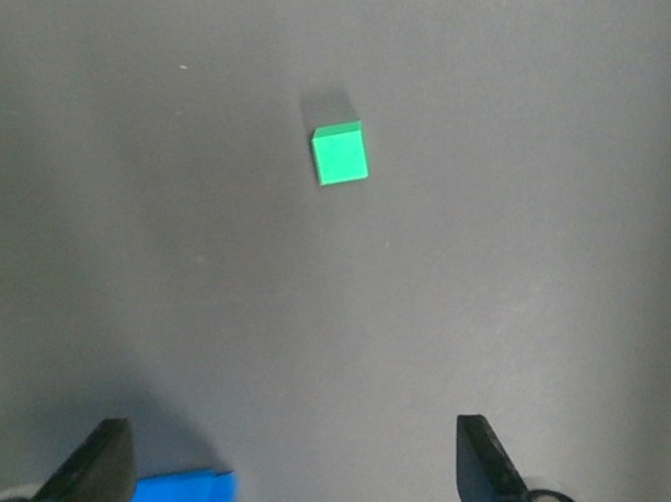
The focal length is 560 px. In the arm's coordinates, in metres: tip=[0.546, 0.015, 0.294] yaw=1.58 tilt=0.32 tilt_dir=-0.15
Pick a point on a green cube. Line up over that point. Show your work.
Green cube: at (337, 144)
Going straight down, the gripper lands at: (335, 183)
Error right in the picture: about 0.002 m
Error up in the picture: about 0.030 m
Picture right, in the arm's axes = (cos(yaw), sin(yaw)) = (cos(1.58), sin(1.58)) = (-0.009, 1.000)
Picture up, in the arm's axes = (-sin(yaw), cos(yaw)) = (-1.000, -0.009)
Move = error right * picture right + error up * picture up = 0.002 * (-0.009, 1.000) + 0.030 * (-1.000, -0.009) = (-0.030, 0.002) m
New position = tip + move = (0.546, 0.015) + (-0.030, 0.002) = (0.516, 0.017) m
Length of the move = sqrt((-0.030)^2 + 0.002^2) = 0.030 m
Lined up already (within 0.02 m)? 0.030 >= 0.02, so no
